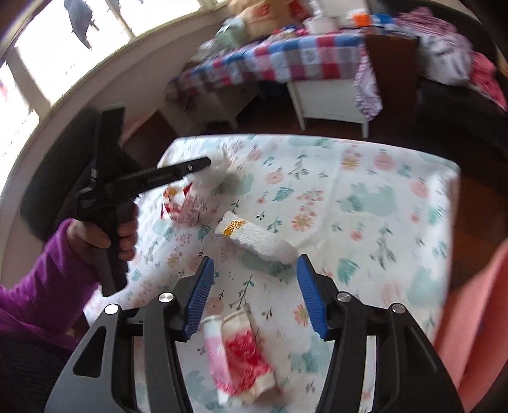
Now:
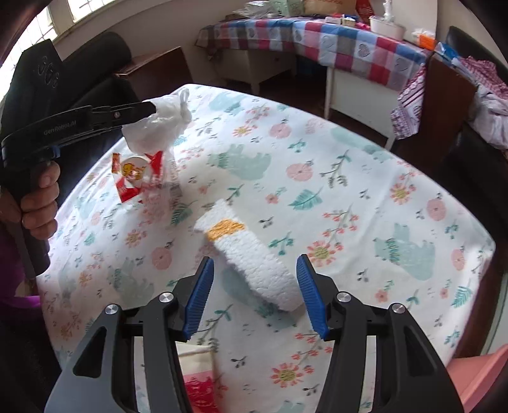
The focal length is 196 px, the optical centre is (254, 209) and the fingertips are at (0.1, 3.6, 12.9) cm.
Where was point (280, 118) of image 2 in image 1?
[252, 145]
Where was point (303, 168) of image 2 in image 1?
[276, 174]
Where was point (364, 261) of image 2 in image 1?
[334, 217]
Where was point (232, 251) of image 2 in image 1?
[242, 237]
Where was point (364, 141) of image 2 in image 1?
[313, 138]
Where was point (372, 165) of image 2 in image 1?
[323, 153]
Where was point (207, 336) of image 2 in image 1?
[241, 304]
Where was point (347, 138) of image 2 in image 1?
[300, 141]
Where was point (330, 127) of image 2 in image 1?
[287, 139]
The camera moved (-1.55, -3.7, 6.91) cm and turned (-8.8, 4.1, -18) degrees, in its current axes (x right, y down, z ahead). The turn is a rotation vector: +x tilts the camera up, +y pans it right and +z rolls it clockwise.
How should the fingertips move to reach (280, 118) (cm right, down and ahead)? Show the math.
Match in image 1: (252, 145)
Lens distortion: too large to triangulate
Depth ≈ 20.1 cm
Right of the camera ≈ 2.9 cm
Down from the camera ≈ -10.2 cm
Offset = (right, down, depth) - fingertips = (2.9, -10.2, 20.1) - (0.1, 3.6, 12.9) = (2.8, -13.8, 7.2) cm
Between the fingers? no
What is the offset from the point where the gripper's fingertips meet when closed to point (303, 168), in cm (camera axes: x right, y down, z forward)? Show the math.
Match in image 1: (276, 174)
Lens distortion: small
Without the rotation = (276, 174) rotated by (8.8, -4.1, 18) degrees = (277, 149)
Disparity in x = 277 - 303 = -26 px
Pixels from centre = 277 - 254 = 23 px
Depth = (focal length × move right - pixels from centre × move ahead) / disparity = (196 × (-1.55) - 23 × 6.91) / (-26) = (-303.8 - 158.93) / (-26) = -462.73 / (-26) = 17.8 cm
Right of the camera ≈ 4.6 cm
Down from the camera ≈ -3.8 cm
Offset = (right, down, depth) - fingertips = (4.6, -3.8, 17.8) - (0.1, 3.6, 12.9) = (4.5, -7.4, 4.9) cm
Between the fingers? no
